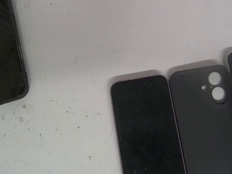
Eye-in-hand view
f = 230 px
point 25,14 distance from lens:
0.297 m.
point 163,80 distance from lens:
0.281 m.
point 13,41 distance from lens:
0.284 m.
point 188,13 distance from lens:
0.302 m.
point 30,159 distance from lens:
0.275 m.
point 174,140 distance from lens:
0.274 m.
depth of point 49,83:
0.286 m.
